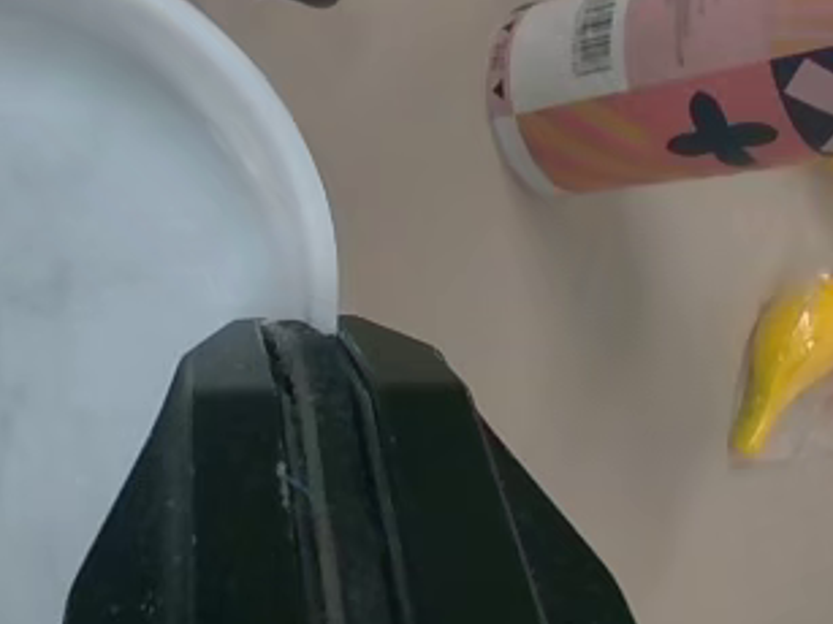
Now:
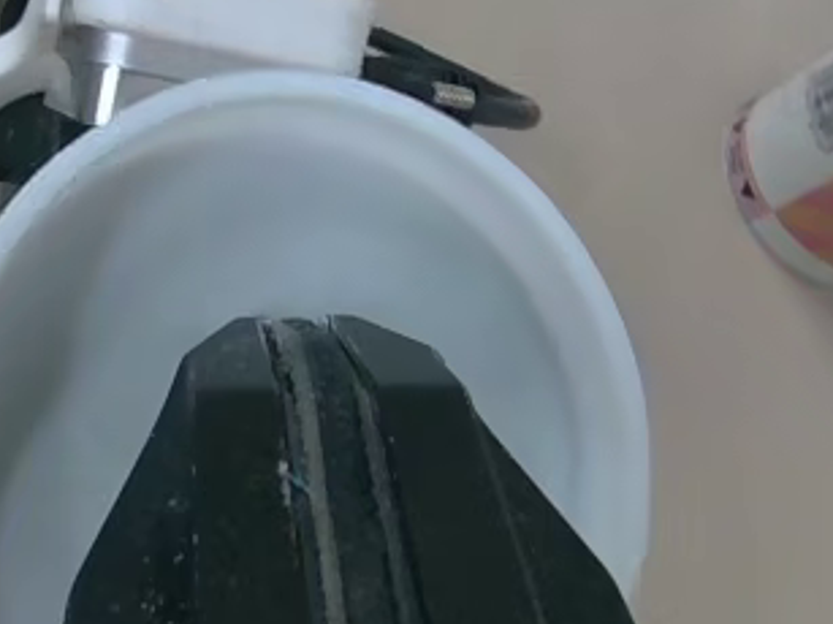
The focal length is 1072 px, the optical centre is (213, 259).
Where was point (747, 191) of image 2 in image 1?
[499, 90]
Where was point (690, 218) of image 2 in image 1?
[444, 101]
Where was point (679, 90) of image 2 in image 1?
out of view
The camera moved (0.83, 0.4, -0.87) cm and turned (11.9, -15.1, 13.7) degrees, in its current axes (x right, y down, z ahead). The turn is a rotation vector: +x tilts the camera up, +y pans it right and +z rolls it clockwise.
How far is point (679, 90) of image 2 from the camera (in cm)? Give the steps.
In image 1: out of view, so can't triangulate
Depth ≈ 33.0 cm
